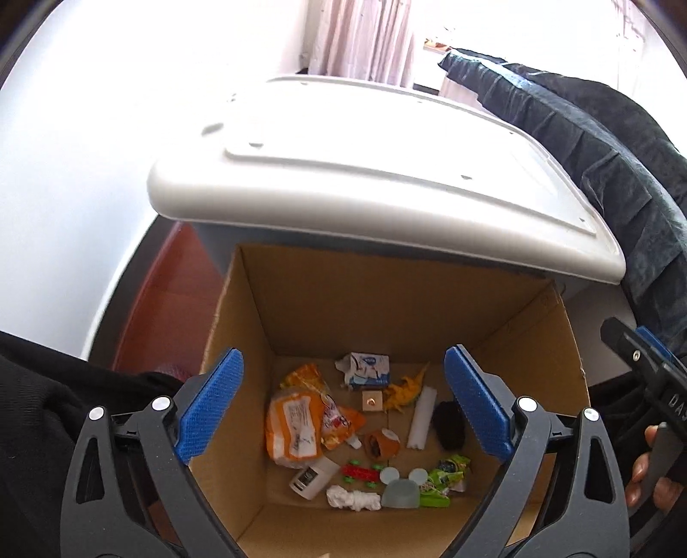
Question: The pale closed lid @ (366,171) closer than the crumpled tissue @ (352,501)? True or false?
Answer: true

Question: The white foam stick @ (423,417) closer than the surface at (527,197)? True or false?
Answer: false

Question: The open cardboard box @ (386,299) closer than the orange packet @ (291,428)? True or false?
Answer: true

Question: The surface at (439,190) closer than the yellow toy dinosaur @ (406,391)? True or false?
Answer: true

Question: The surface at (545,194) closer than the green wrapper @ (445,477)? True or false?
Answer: true

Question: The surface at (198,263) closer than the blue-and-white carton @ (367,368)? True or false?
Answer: false

